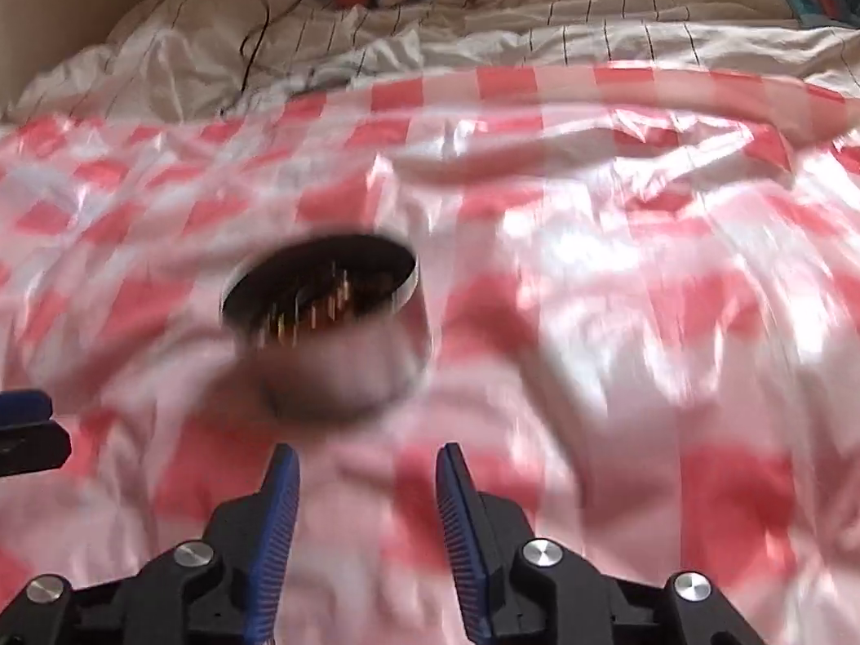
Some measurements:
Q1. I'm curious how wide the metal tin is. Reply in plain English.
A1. The width of the metal tin is 0.083 m.

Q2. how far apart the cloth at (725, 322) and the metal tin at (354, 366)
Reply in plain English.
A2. Taking depth into account, the cloth at (725, 322) and the metal tin at (354, 366) are 0.173 m apart.

